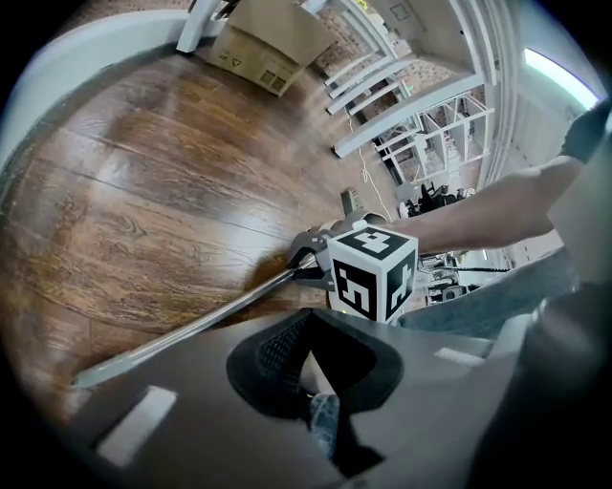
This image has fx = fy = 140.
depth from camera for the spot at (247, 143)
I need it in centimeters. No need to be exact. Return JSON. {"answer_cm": 26}
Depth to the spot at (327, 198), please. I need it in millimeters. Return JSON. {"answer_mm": 421}
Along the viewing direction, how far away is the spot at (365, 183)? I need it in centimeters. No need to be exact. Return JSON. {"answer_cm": 74}
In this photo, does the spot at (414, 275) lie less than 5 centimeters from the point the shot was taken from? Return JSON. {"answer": false}
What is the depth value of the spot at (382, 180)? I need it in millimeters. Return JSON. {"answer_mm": 1159}
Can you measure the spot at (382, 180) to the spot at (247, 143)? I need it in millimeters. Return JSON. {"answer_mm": 1259}
